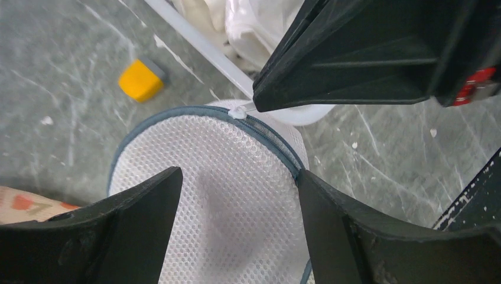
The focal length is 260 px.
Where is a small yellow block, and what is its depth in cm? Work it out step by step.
Pixel: (140, 81)
Edge pixels: (127, 94), (156, 65)
Size in pixels = sqrt((156 - 127)^2 + (94 - 65)^2) = 41 px
Real size: about 5.1 cm
Depth = focal length * real size / size in pixels = 260 * 5.1 / 41 = 32.3 cm
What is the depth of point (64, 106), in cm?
33.1
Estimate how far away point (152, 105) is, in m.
0.333
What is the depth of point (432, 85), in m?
0.106
